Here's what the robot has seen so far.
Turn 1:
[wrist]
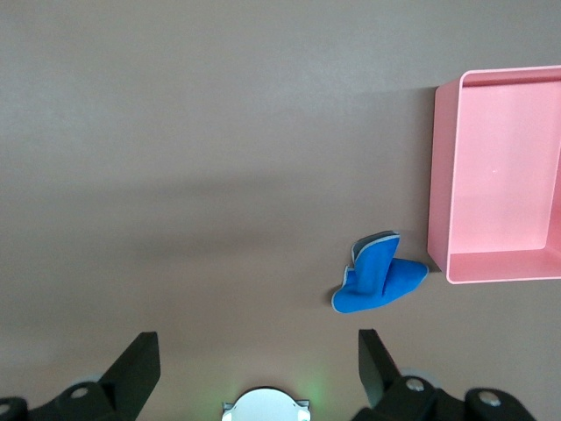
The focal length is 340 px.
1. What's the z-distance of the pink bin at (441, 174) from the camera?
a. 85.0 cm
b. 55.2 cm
b. 55.2 cm
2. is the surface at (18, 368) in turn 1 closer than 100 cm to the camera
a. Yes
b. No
a. Yes
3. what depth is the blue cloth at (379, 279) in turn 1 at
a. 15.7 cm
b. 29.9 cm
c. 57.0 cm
c. 57.0 cm
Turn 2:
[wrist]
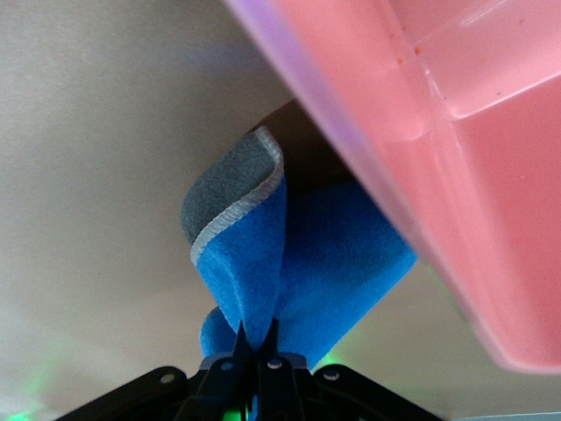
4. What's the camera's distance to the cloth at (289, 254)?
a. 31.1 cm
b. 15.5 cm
b. 15.5 cm
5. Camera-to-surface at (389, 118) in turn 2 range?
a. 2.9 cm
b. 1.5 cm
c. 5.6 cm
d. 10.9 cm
d. 10.9 cm
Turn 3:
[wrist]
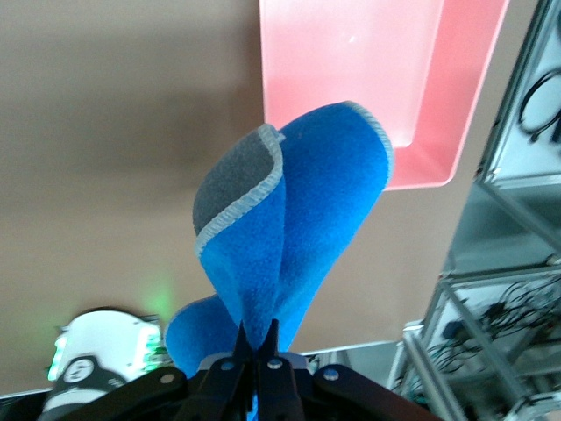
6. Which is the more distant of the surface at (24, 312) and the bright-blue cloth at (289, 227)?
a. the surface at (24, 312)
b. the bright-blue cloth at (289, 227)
a. the surface at (24, 312)
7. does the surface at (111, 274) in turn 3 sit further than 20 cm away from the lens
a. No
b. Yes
b. Yes
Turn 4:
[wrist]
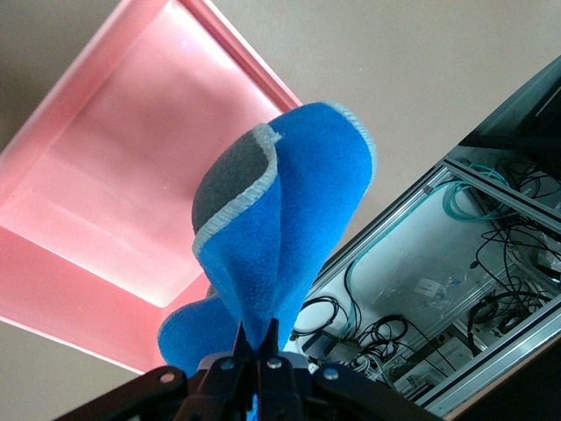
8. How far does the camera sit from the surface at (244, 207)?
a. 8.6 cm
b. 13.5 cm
b. 13.5 cm
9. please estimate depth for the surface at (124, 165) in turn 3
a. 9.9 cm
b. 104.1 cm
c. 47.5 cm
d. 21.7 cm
c. 47.5 cm
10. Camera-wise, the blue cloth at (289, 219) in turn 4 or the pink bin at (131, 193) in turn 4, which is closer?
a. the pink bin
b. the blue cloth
b. the blue cloth
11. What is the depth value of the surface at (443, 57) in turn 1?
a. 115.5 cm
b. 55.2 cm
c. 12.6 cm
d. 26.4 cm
b. 55.2 cm
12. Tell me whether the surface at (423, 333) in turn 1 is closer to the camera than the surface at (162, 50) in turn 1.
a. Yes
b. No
b. No
